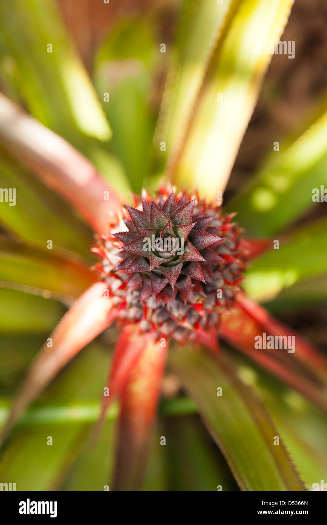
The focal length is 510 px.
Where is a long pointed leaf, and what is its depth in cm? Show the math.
Pixel: (128, 94)
Endpoints: (125, 21), (133, 190)
Span in the image = √((133 - 125)² + (190 - 21)²) = 169 px
Real span ≈ 13.0 cm
Depth = focal length · real span / span in the image = 510 · 13.0 / 169 = 39.2 cm
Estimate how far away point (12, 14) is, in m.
0.323
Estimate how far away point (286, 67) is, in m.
0.494
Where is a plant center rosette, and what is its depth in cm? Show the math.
Pixel: (172, 264)
Endpoints: (161, 189), (184, 340)
Span in the image = √((184 - 161)² + (340 - 189)²) = 153 px
Real span ≈ 7.9 cm
Depth = focal length · real span / span in the image = 510 · 7.9 / 153 = 26.3 cm
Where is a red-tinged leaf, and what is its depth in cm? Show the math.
Pixel: (138, 417)
Endpoints: (122, 489), (153, 342)
Span in the image = √((153 - 122)² + (489 - 342)²) = 150 px
Real span ≈ 9.1 cm
Depth = focal length · real span / span in the image = 510 · 9.1 / 150 = 30.9 cm
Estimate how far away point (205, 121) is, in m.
0.309
